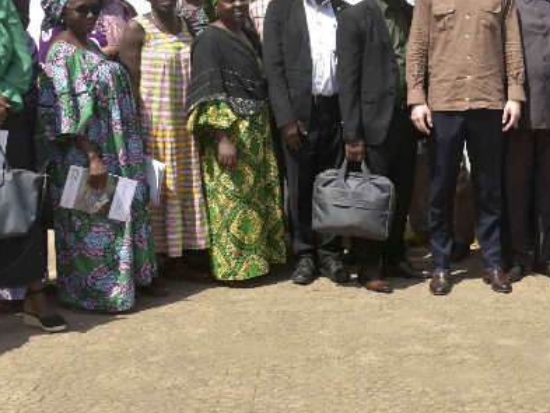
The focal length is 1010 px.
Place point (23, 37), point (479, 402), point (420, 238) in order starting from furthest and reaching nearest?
point (420, 238) > point (23, 37) > point (479, 402)

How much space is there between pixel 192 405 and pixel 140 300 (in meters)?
1.55

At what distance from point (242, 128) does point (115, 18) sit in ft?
3.31

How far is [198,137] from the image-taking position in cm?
557

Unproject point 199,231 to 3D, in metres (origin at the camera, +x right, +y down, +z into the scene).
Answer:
(-0.40, 0.13, 5.70)

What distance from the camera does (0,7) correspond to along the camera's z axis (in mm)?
4772

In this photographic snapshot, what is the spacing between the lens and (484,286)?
5525mm

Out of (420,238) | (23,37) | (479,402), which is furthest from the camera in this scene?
(420,238)

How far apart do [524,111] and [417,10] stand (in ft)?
2.58

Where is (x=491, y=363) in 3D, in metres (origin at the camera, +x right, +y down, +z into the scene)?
(0.94, 0.68, 4.33)

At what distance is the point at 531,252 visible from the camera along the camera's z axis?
5773mm

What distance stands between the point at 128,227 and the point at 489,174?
1890 mm

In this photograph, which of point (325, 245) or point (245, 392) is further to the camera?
point (325, 245)

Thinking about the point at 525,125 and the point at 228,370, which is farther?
the point at 525,125

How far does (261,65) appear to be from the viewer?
552 cm

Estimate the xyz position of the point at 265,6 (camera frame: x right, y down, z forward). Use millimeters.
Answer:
(-50, -1141, 5812)

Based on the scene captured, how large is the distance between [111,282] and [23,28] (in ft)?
4.29

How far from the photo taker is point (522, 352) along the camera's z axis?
4.45 meters

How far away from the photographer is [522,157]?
5.41 metres

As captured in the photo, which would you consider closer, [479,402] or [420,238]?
[479,402]

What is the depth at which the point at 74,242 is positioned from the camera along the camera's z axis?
5.30m

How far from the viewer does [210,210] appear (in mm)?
5662

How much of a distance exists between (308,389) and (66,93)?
1.88 metres
